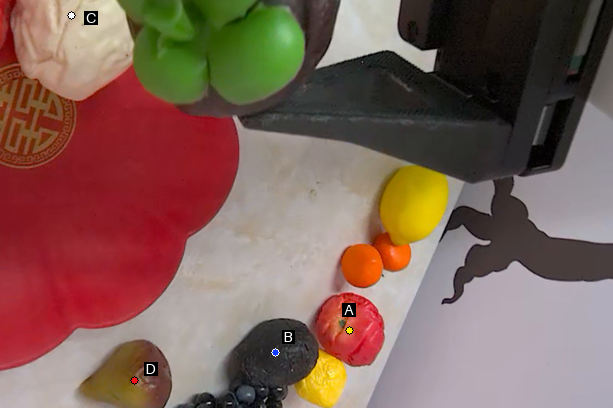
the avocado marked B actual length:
8 cm
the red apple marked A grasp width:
7 cm
